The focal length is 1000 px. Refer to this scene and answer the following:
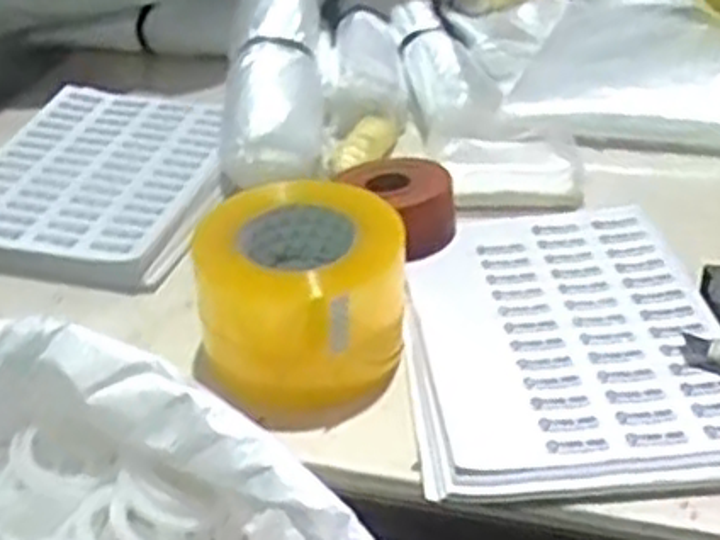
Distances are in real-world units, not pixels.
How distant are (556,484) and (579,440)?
0.122 ft

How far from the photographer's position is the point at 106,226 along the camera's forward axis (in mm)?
804

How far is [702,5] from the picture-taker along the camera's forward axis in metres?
1.049

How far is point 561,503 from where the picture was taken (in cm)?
57.9

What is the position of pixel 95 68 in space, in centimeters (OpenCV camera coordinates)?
(-30.8, -23.5, 115.6)

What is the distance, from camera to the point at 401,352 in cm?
69.3

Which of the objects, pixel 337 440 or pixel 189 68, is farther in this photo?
pixel 189 68

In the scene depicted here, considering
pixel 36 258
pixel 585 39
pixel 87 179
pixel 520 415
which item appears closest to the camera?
pixel 520 415

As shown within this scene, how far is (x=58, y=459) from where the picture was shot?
630 mm

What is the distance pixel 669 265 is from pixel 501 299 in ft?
0.425

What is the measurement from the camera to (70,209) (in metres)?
0.829

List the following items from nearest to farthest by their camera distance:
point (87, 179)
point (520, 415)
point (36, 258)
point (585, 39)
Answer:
point (520, 415), point (36, 258), point (87, 179), point (585, 39)

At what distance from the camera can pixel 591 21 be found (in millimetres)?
1125

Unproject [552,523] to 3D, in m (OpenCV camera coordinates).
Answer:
(0.113, 0.149, 0.585)

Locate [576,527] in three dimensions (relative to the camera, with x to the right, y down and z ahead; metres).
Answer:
(0.126, 0.150, 0.581)

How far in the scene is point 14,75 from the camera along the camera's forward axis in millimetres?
1159

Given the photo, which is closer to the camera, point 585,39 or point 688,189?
point 688,189

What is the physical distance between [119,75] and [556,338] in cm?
68.4

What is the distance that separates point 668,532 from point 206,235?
0.331 metres

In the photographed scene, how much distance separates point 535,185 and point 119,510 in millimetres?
450

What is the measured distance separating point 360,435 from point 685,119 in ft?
1.580

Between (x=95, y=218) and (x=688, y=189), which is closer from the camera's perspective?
(x=95, y=218)

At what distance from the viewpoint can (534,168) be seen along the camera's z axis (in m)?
0.845
